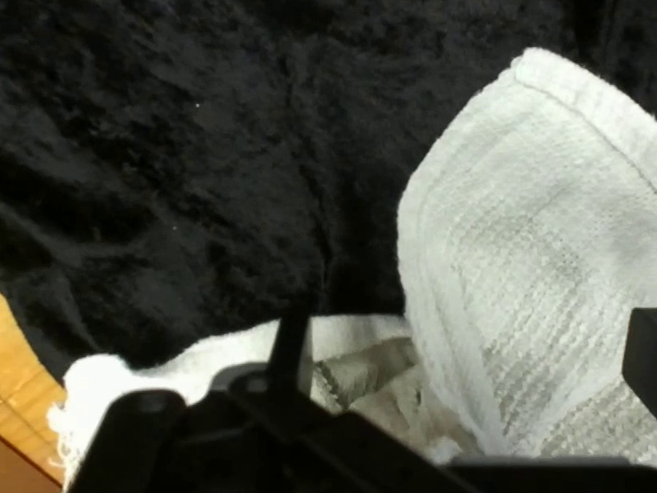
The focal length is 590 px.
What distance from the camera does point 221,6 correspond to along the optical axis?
0.188m

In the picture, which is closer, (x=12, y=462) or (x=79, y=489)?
(x=79, y=489)

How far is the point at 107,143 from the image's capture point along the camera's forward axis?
0.686ft

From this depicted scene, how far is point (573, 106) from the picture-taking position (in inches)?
6.73

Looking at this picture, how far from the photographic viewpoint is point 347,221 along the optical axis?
0.200 m

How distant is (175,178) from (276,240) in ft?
0.134

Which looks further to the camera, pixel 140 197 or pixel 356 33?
pixel 140 197

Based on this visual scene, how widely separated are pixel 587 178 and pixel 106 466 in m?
0.153

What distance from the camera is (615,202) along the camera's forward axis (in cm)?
17.9

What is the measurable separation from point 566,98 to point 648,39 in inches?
1.12

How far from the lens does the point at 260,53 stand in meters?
0.189

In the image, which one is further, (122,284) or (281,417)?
(122,284)

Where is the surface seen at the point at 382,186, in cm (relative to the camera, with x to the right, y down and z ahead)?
(1.8, -2.0, 19.4)

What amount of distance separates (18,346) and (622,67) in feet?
0.819

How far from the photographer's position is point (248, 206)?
0.205 metres

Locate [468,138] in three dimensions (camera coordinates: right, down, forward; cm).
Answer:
(4.4, -3.4, 18.2)

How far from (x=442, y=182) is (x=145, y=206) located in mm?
104

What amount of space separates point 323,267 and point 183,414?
0.106m

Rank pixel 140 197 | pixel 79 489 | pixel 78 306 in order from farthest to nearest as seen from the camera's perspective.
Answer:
pixel 78 306
pixel 140 197
pixel 79 489

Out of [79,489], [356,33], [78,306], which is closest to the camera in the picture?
[79,489]

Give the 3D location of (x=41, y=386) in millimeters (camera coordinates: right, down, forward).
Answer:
(-122, 60, 257)

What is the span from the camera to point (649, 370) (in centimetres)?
14.4

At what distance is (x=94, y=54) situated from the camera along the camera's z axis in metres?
0.202
